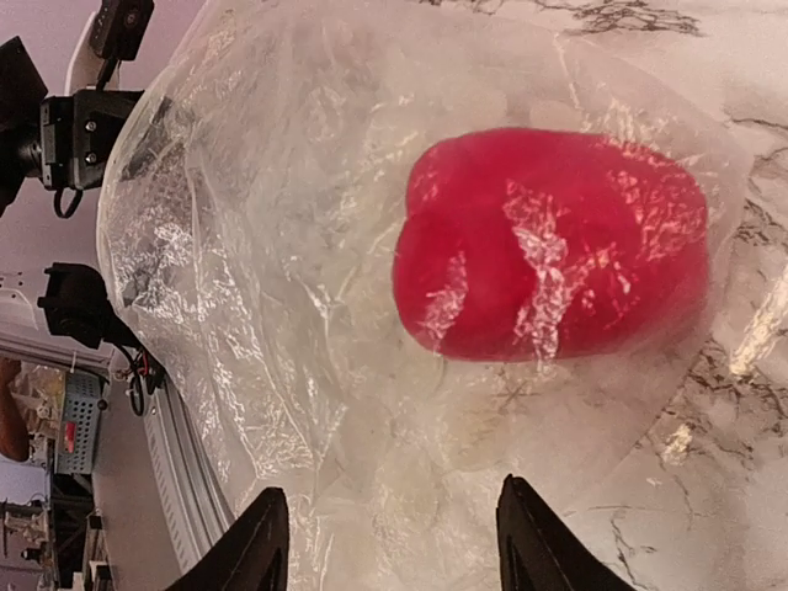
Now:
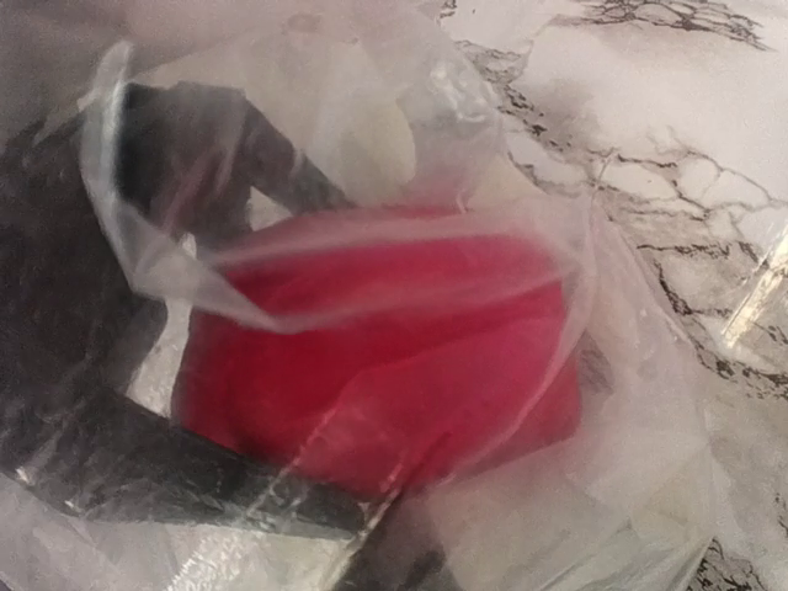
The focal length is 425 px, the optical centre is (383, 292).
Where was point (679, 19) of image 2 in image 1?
[645, 24]
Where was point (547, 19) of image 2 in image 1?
[557, 33]
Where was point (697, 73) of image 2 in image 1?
[657, 57]
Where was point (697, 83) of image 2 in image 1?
[657, 63]
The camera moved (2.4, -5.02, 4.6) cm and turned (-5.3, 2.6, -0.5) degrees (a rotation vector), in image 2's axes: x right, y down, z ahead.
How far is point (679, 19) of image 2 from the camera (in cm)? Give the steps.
Match in image 1: (645, 24)
Lens distortion: too large to triangulate
Estimated depth ≈ 8.8 cm
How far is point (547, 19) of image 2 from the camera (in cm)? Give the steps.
Match in image 1: (557, 33)
Lens distortion: too large to triangulate
Estimated depth ≈ 12.0 cm
